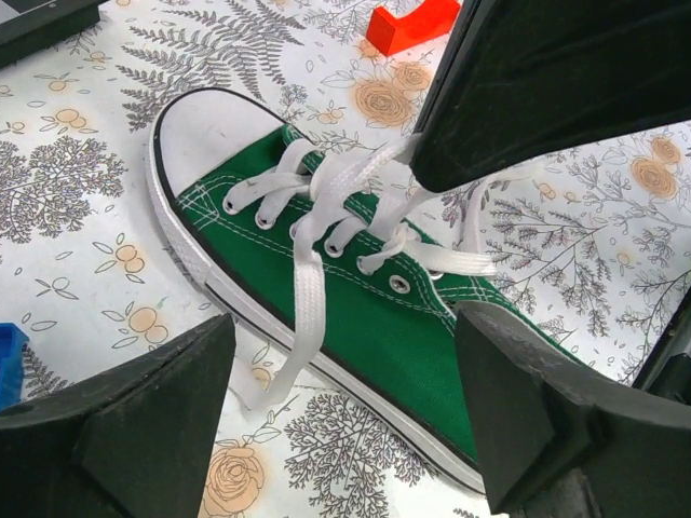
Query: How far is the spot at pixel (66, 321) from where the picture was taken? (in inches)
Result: 8.2 in.
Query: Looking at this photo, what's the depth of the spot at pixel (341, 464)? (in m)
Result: 0.206 m.
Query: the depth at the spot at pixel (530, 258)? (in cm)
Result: 29.0 cm.
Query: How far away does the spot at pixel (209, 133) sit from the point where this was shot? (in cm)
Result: 22.5 cm.
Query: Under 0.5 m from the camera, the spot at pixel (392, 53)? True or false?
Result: True.
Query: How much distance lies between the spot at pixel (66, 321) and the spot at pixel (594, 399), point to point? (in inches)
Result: 8.4 in.
